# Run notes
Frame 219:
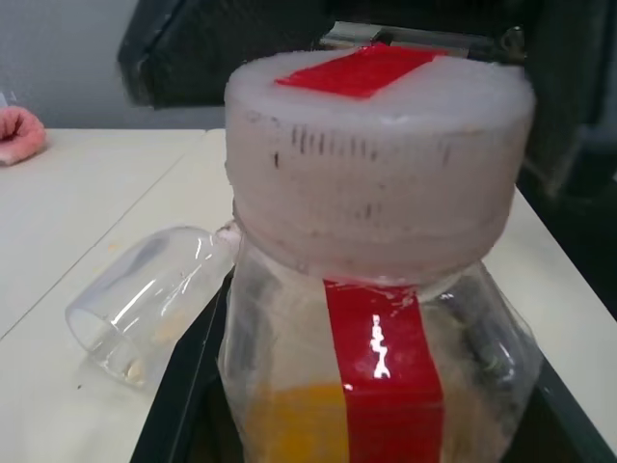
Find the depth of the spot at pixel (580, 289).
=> 28.1 cm.
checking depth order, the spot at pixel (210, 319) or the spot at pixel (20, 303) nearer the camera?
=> The spot at pixel (210, 319).
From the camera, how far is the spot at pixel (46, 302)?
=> 28.6 cm.
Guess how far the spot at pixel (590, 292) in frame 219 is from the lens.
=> 27.8 cm.
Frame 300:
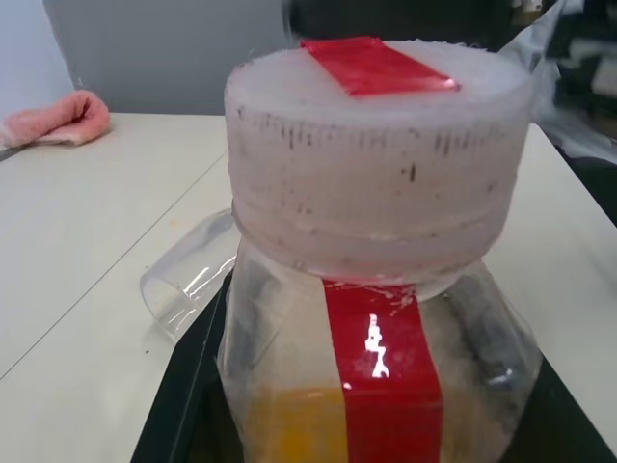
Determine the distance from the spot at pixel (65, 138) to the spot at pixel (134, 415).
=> 49.1 cm.
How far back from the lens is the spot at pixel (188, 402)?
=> 5.8 cm.
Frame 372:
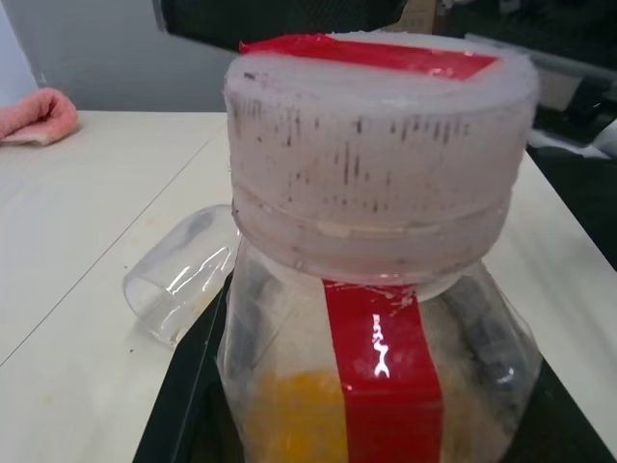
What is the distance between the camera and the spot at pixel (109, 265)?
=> 31.0 cm.
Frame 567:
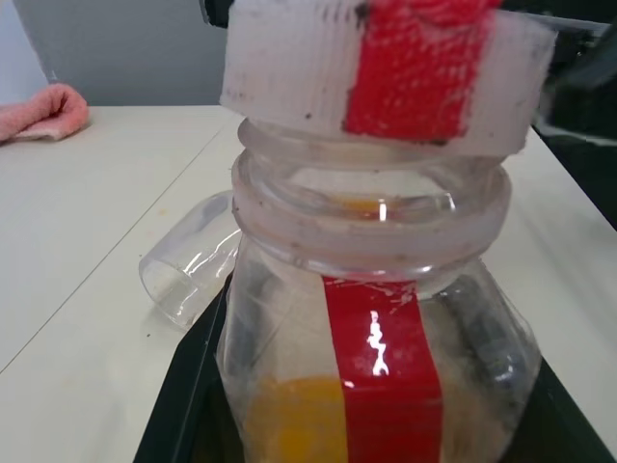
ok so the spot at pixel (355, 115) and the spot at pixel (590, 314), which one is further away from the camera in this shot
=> The spot at pixel (590, 314).
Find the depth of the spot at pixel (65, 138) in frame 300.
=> 54.5 cm.
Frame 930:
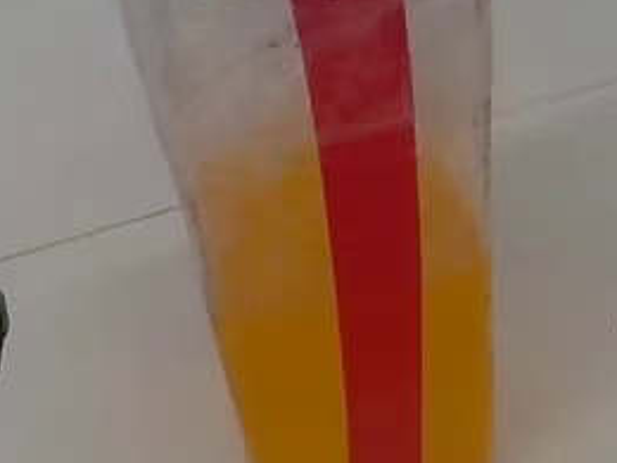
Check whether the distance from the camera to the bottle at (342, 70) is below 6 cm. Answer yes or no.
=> No.
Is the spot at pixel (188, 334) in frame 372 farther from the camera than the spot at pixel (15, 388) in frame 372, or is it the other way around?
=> The spot at pixel (15, 388) in frame 372.
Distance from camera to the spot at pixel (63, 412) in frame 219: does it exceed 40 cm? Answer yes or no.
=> No.
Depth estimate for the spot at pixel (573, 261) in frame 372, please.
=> 28.5 cm.
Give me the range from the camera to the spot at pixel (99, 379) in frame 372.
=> 22.2 cm.
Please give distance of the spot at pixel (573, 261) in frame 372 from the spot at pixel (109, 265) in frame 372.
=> 36.3 cm.
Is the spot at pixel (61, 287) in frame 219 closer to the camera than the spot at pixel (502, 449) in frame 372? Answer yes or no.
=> No.
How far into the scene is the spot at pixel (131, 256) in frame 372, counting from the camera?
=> 32.0 cm.
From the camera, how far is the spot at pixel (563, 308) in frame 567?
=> 23.5 cm.
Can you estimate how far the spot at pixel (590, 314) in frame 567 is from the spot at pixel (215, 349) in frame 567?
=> 24.9 cm.
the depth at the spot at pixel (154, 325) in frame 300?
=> 25.5 cm.
